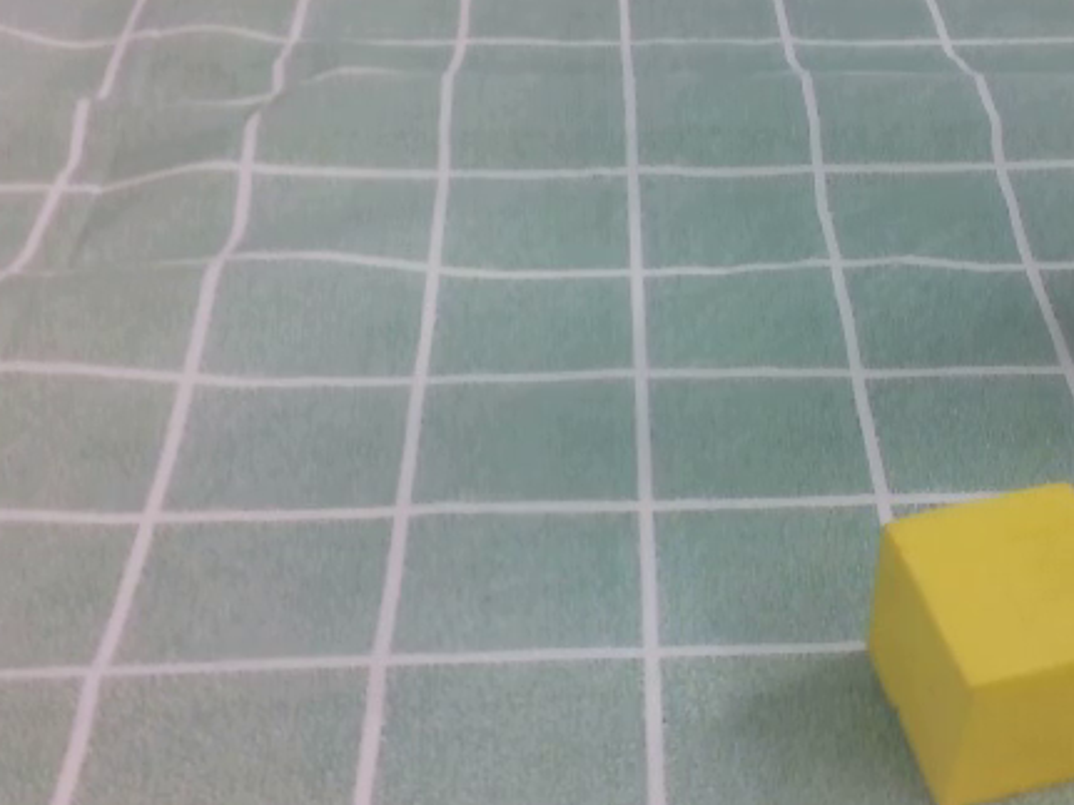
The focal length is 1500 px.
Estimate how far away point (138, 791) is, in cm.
24.6
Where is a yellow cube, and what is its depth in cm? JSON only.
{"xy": [1015, 641], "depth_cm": 22.7}
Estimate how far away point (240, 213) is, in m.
0.366
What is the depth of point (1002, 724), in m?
0.231
